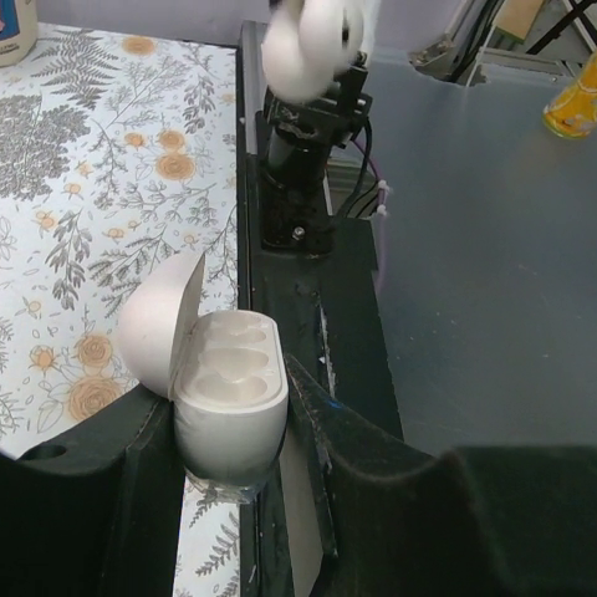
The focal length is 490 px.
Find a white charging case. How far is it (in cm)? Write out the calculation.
Position in the image: (215, 363)
Edges: (156, 269), (272, 464)
Size in the image = √((272 − 156)² + (464 − 269)²) = 227 px
True size ≈ 4.8 cm
Depth = focal length × true size ÷ size in the image = 490 × 4.8 ÷ 227 = 10.4 cm
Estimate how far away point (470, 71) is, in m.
0.669
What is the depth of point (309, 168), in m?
0.471
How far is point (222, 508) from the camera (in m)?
0.337
